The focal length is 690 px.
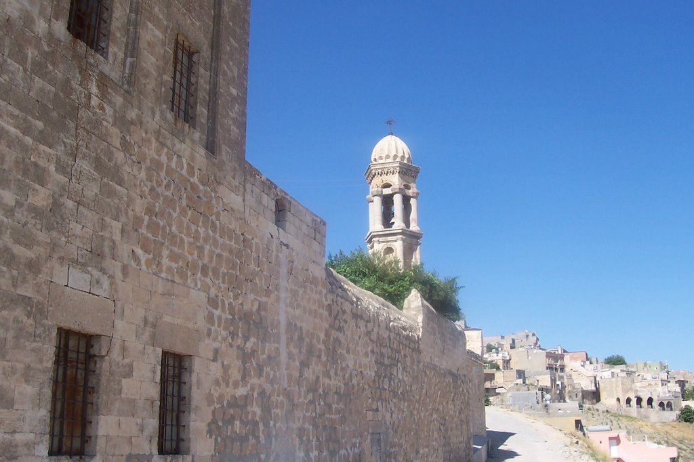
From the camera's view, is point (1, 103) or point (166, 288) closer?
point (1, 103)

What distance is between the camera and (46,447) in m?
5.33

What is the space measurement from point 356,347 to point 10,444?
25.6 feet

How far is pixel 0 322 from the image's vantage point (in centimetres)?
507

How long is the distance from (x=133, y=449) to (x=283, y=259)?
158 inches

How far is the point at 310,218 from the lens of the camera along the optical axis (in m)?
11.1

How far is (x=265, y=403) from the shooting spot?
8984 millimetres

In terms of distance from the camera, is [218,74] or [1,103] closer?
[1,103]

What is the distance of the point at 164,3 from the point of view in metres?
7.67

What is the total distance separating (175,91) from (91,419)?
149 inches

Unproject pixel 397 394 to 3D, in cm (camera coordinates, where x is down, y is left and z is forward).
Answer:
(339, -105, 1435)

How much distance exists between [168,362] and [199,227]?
1.54 m

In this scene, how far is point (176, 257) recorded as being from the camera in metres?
7.30

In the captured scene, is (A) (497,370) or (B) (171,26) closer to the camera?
(B) (171,26)

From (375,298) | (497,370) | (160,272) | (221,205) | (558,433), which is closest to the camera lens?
(160,272)

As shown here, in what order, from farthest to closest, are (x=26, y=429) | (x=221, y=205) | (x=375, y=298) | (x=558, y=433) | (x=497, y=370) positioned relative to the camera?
(x=497, y=370) → (x=558, y=433) → (x=375, y=298) → (x=221, y=205) → (x=26, y=429)

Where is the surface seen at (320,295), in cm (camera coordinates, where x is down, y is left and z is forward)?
(104, 42, 1112)

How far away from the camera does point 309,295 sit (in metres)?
10.7

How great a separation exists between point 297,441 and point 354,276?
620 inches

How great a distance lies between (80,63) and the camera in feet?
20.2

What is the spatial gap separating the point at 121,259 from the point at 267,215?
333cm

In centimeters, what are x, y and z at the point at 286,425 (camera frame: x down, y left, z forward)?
(266, 83, 951)

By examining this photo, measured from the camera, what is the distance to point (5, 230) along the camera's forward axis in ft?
17.0
